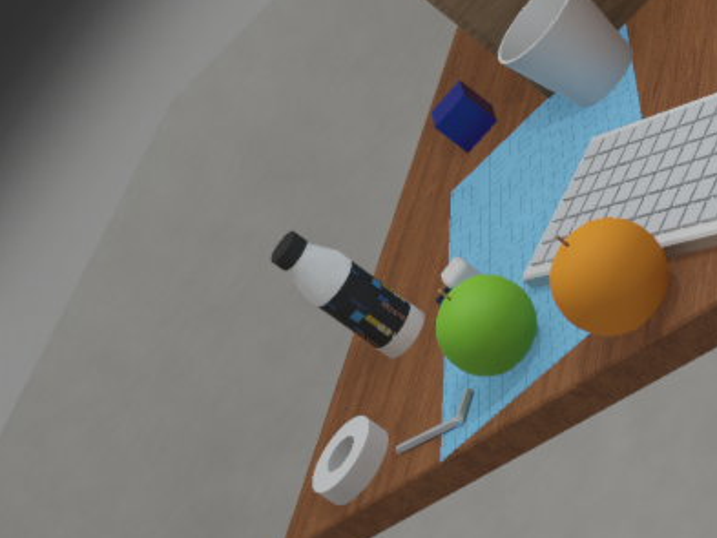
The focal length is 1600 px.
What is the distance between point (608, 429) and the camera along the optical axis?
2.445 metres

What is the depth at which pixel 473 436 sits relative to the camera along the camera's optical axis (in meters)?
1.090

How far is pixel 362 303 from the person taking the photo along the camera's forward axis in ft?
4.140

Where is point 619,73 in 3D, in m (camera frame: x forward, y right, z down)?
(1.245, 0.204, -0.152)

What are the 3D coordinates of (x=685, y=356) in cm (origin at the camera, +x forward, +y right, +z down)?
(97.2, 19.9, 5.3)

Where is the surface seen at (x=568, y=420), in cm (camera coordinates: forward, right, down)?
(104.3, 13.7, 9.9)

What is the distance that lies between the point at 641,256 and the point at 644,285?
0.058 ft

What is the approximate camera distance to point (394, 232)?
1472 mm

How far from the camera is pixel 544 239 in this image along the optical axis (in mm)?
1142

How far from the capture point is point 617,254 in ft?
3.124

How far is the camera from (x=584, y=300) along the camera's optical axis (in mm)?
958

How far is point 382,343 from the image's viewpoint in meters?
1.280

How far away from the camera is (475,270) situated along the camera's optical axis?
120.2 cm
